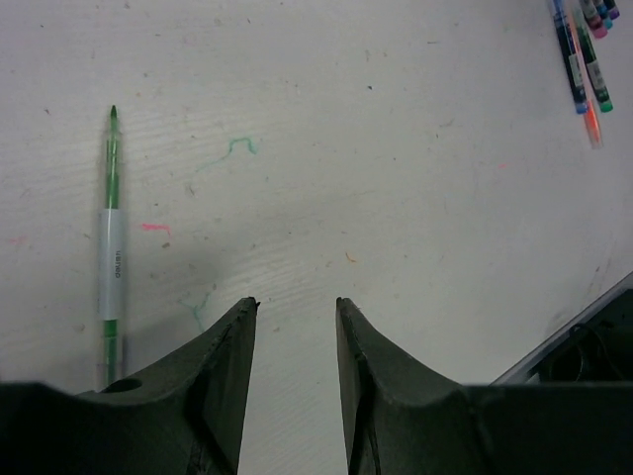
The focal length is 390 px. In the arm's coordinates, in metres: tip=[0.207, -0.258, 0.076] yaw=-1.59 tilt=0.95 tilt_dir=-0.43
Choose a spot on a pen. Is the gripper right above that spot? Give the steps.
Pen: at (111, 218)
Going straight down, the gripper lands at: (244, 285)
Gap right in the picture ≈ -0.063 m
Gap up in the picture ≈ 0.035 m
Picture right, in the arm's axes = (cos(yaw), sin(yaw)) = (cos(-1.59), sin(-1.59)) = (-0.019, -1.000)
Picture up, in the arm's axes = (-sin(yaw), cos(yaw)) = (1.000, -0.019)
Move = gap right * picture right + gap up * picture up = -0.063 * (-0.019, -1.000) + 0.035 * (1.000, -0.019) = (0.036, 0.062) m
Target = tip + move = (0.207, -0.258) + (0.036, 0.062) = (0.243, -0.196) m
Length of the move = sqrt(0.036^2 + 0.062^2) = 0.072 m
Lined up (within 0.02 m)? 0.072 >= 0.02, so no
